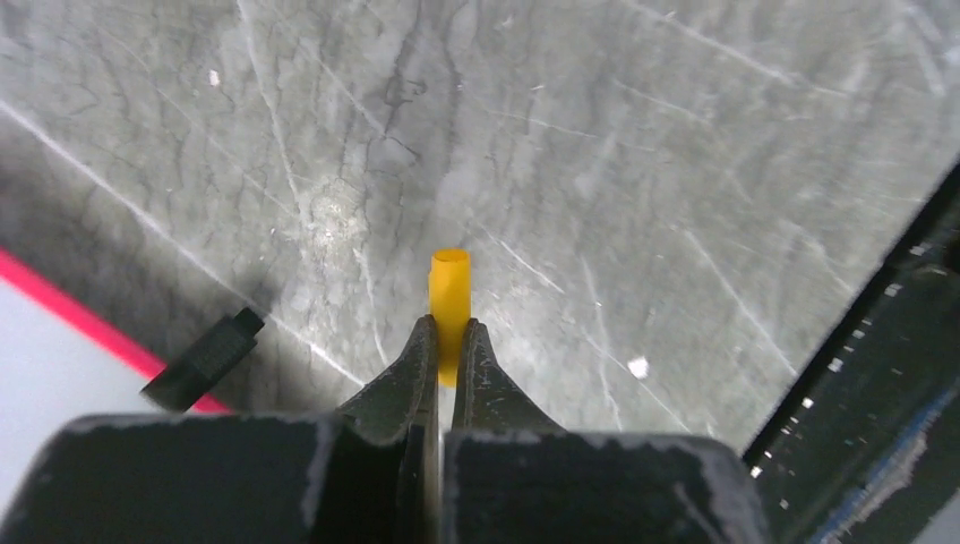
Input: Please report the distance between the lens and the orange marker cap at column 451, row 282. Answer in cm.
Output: 13.5 centimetres
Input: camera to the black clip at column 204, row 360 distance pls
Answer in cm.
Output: 14.4 centimetres
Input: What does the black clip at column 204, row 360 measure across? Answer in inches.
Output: 0.5 inches
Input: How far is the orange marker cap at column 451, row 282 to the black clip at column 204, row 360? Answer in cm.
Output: 7.8 centimetres
